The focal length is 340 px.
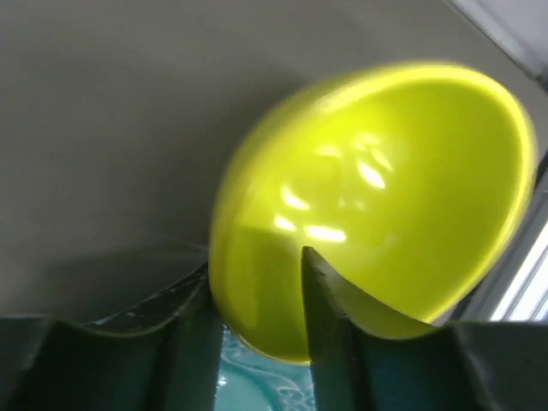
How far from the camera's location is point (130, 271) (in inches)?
5.76

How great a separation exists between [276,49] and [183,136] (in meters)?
0.053

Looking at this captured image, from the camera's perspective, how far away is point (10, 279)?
0.431ft

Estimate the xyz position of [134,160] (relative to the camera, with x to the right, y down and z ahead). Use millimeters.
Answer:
(-56, -19, 133)

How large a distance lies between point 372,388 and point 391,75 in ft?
0.284

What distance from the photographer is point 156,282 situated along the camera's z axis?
0.497 ft

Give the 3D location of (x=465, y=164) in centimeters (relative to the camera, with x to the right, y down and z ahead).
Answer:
(8.3, -1.9, 14.5)

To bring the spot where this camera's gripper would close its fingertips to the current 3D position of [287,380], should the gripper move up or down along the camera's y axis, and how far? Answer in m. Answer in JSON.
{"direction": "down", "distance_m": 0.068}

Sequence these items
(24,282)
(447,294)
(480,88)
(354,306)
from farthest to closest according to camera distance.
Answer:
1. (447,294)
2. (24,282)
3. (480,88)
4. (354,306)

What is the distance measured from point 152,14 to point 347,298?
0.118m

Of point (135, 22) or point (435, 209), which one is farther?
point (435, 209)

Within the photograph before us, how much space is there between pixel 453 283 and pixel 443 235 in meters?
0.023

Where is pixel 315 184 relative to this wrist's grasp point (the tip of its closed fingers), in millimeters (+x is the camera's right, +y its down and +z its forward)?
(22, -31, 3)

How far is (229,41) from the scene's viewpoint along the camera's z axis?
0.434 ft

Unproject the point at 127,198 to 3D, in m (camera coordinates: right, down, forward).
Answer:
(-0.060, -0.004, 0.137)

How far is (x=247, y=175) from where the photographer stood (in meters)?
0.099

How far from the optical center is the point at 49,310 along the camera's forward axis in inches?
5.50

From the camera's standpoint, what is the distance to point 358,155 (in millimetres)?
151

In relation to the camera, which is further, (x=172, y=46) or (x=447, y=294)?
(x=447, y=294)

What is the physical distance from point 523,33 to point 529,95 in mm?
54

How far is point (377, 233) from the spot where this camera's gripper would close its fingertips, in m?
0.059

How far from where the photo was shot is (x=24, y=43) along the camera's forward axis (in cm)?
11.2

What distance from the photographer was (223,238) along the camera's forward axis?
0.337 feet

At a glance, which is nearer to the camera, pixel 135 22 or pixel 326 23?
pixel 135 22

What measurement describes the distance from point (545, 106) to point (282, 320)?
0.201 metres

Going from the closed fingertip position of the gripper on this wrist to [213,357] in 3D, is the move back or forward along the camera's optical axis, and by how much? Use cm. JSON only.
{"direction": "back", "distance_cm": 4.7}

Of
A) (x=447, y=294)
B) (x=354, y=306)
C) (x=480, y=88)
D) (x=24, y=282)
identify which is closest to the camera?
(x=354, y=306)
